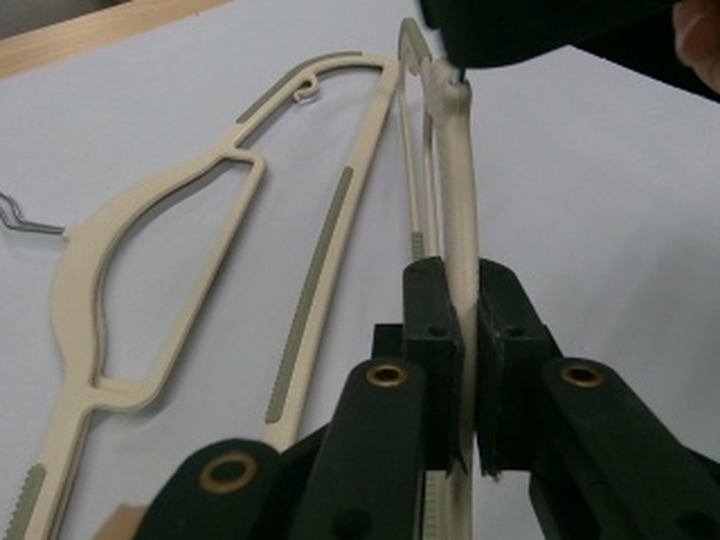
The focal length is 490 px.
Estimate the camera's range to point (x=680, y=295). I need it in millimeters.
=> 231
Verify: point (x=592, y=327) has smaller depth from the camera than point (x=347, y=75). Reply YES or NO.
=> YES
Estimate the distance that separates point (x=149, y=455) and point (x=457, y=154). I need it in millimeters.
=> 163
